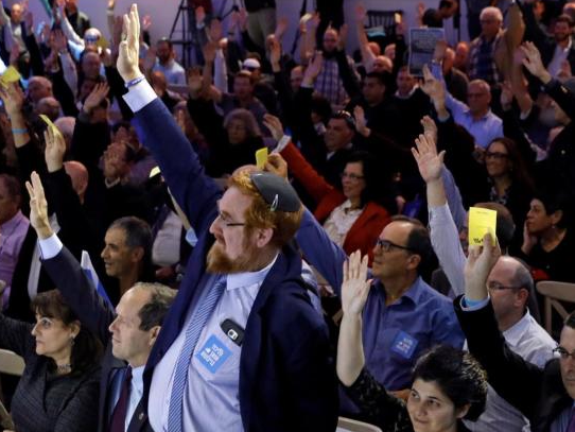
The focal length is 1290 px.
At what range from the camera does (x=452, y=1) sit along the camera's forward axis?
1165 cm

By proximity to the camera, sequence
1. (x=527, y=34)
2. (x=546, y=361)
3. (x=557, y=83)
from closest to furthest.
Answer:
1. (x=546, y=361)
2. (x=557, y=83)
3. (x=527, y=34)

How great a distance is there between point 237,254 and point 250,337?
0.70 feet

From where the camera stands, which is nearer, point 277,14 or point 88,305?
point 88,305

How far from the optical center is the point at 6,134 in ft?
24.8

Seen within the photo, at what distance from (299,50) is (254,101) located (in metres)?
5.39

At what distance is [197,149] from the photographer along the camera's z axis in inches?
309

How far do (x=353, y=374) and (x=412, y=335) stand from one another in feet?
2.93

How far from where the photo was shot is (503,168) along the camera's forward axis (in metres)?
5.83

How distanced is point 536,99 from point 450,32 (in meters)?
5.10

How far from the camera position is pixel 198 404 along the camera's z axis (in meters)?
3.22

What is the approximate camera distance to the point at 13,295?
207 inches

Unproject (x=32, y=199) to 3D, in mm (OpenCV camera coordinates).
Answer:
(-784, -52, 3994)

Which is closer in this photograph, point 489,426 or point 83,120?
point 489,426

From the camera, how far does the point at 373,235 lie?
5389mm

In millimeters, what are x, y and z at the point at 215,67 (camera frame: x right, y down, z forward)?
(-581, -1209, 10551)

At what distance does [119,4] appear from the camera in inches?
638

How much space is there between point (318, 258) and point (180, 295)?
0.61 metres

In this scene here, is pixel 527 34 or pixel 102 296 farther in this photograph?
pixel 527 34

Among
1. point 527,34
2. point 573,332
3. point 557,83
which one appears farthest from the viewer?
point 527,34

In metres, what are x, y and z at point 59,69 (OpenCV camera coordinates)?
(-1.75, -1.12, 9.99)

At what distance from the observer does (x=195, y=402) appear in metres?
3.22

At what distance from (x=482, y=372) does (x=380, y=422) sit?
45 centimetres
